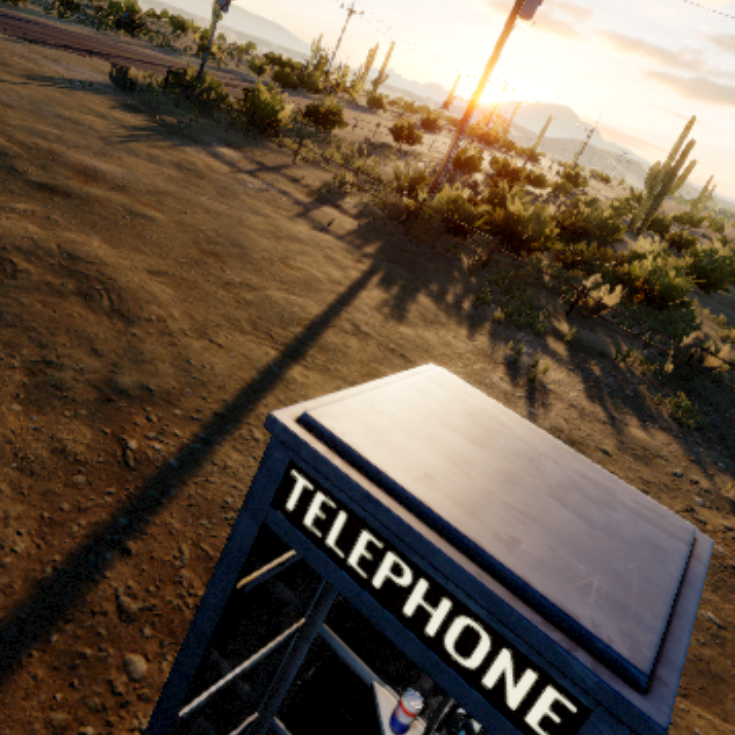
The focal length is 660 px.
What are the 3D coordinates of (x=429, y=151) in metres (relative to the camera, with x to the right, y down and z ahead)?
(4.12, -14.92, 44.83)

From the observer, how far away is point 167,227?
1093 centimetres

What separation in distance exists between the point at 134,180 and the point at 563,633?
497 inches

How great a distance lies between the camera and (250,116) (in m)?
21.9

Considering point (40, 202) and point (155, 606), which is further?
point (40, 202)

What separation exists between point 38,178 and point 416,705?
10443mm

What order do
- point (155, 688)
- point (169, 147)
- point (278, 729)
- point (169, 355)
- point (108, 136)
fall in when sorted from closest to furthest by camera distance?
1. point (278, 729)
2. point (155, 688)
3. point (169, 355)
4. point (108, 136)
5. point (169, 147)

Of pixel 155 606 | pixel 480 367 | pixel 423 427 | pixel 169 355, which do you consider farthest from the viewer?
pixel 480 367

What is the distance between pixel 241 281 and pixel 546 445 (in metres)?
8.45

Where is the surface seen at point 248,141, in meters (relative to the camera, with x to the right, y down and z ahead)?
(-4.12, -7.86, 21.70)

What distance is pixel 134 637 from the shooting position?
13.8ft

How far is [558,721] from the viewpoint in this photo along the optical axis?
1523mm

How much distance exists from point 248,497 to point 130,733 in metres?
2.62

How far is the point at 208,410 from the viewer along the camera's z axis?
6.68m

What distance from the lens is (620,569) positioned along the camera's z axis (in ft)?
5.88

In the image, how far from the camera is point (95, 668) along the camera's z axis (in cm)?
391

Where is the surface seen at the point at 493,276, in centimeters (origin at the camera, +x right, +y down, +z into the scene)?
(309, -238, 1721)

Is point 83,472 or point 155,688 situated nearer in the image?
point 155,688

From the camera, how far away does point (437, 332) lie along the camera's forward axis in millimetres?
12073

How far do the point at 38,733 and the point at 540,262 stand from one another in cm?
2035

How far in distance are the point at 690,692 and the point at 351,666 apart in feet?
15.2

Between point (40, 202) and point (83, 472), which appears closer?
point (83, 472)

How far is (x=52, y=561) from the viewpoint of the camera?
14.2 ft
